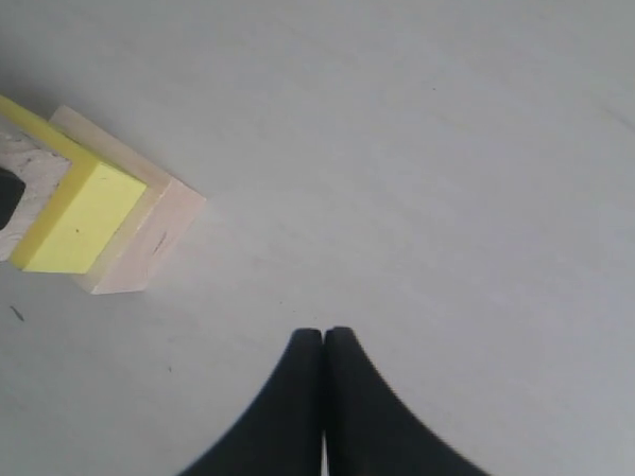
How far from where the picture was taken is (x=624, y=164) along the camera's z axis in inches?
14.59

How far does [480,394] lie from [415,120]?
19.7cm

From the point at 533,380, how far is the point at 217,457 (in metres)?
0.338

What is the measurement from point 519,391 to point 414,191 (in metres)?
0.154

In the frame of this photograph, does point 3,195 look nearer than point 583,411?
Yes

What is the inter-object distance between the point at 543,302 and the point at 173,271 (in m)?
0.259

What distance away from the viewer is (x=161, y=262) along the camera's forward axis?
375mm

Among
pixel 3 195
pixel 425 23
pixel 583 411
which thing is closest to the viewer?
pixel 3 195

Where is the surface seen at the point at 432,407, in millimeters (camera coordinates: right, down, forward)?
(78, 115, 362)

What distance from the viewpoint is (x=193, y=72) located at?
1.265 feet

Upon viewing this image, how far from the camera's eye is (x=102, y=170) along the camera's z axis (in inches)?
9.57

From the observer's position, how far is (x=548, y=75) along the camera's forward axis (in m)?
0.378

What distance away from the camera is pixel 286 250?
374mm

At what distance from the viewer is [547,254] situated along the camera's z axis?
367 mm

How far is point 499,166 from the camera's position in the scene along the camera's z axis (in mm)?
373

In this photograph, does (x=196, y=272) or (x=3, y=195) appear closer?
(x=3, y=195)

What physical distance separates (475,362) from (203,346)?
0.618 feet

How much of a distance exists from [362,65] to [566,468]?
1.020 feet

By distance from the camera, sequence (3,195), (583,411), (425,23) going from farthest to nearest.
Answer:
1. (425,23)
2. (583,411)
3. (3,195)

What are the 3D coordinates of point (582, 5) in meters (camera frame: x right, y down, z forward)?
(0.195, -0.171, 0.384)

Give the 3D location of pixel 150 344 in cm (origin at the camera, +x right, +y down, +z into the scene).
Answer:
(-11.8, 7.5, 37.2)

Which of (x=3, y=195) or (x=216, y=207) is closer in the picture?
(x=3, y=195)

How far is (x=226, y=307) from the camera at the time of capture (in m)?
0.372
